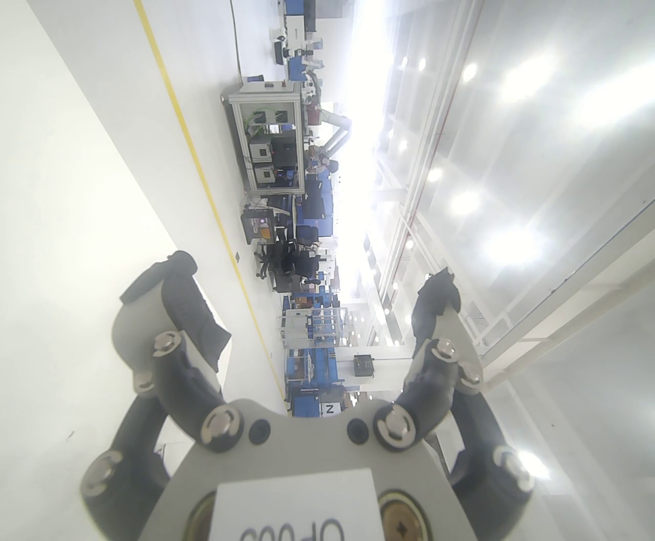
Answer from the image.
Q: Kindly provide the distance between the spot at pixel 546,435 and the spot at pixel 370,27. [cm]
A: Somewhere around 790.1 centimetres.
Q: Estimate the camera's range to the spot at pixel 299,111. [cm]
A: Maybe 280.1 centimetres.
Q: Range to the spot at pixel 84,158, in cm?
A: It's 34.1 centimetres away.
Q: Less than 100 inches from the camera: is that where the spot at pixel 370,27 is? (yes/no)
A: no
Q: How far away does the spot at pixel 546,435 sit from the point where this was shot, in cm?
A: 331.4 centimetres from the camera.
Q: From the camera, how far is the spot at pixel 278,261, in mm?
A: I'd estimate 4155 millimetres.
